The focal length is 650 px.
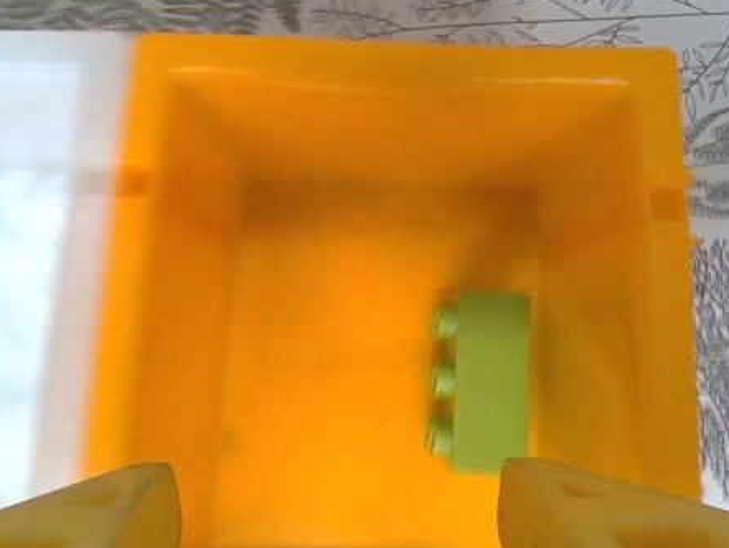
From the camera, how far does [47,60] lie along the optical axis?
139mm

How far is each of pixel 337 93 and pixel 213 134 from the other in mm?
43

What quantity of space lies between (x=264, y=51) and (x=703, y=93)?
0.517 ft

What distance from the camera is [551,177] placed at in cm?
18.9

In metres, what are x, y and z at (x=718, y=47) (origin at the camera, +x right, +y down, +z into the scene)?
(0.120, -0.077, 0.220)

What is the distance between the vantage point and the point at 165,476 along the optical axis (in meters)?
0.09

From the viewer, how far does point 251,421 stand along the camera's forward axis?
7.92 inches

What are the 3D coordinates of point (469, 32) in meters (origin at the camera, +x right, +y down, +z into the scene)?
(0.036, -0.084, 0.222)

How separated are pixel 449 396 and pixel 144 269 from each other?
0.09 m

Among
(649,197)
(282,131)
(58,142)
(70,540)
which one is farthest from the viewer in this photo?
(58,142)

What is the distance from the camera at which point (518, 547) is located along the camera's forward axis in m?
0.09

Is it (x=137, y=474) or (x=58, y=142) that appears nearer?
(x=137, y=474)

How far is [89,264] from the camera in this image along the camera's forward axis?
5.26 inches

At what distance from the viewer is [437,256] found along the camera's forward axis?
208 mm

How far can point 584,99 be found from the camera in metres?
0.14

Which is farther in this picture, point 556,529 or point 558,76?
point 558,76

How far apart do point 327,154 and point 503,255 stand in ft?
0.22

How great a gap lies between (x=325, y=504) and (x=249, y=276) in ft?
0.24

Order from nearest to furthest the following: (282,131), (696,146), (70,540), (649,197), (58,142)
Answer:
(70,540), (649,197), (282,131), (58,142), (696,146)

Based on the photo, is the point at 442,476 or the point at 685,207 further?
the point at 442,476

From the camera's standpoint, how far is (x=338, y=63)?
139 mm

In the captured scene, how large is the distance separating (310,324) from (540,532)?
5.22 inches

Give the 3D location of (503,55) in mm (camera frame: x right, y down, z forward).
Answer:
(30, -48, 139)
